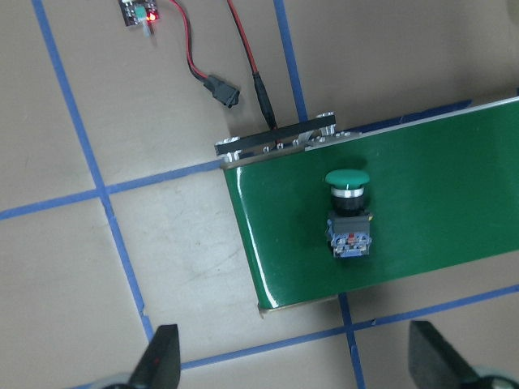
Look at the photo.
Taken left-right from the claw, the green button near (343, 178) is located 2.4 inches to the right.
Relative to where the jaws point in the wrist view, the small circuit board near (132, 15) is 8.4 inches up.
To be in line with the small circuit board near (132, 15), the fingertips should slide 5.7 inches to the left.
For the fingers to point right at the green button near (343, 178), the wrist-cam view says move up.
The depth at the green button near (343, 178) is 13.5 inches.
The approach depth from the fingertips to the small circuit board near (132, 15) is about 9.6 inches.
